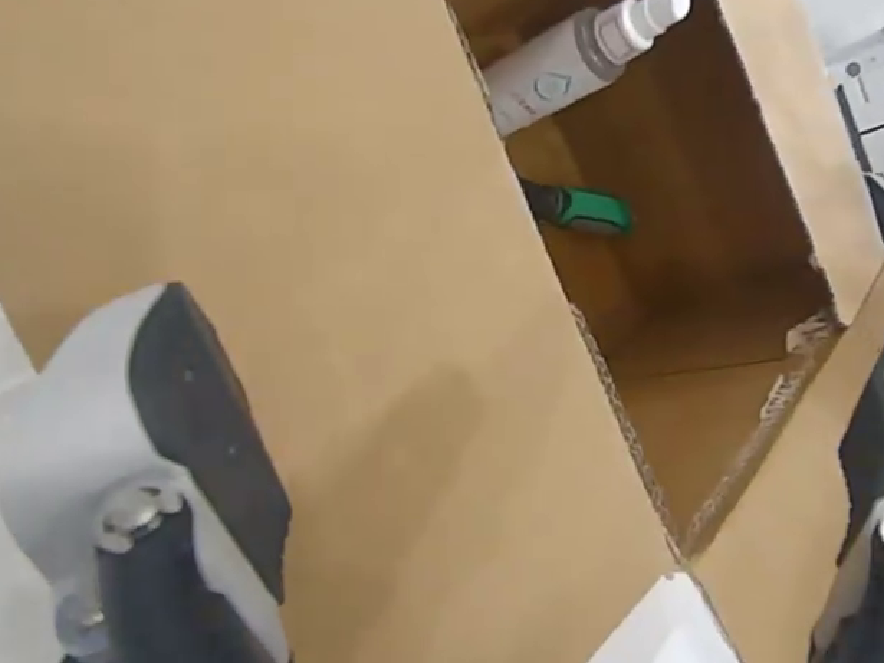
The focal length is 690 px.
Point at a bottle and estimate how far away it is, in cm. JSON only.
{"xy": [581, 58], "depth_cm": 34.4}
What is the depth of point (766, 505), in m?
0.249
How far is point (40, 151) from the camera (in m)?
0.125
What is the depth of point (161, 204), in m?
0.138
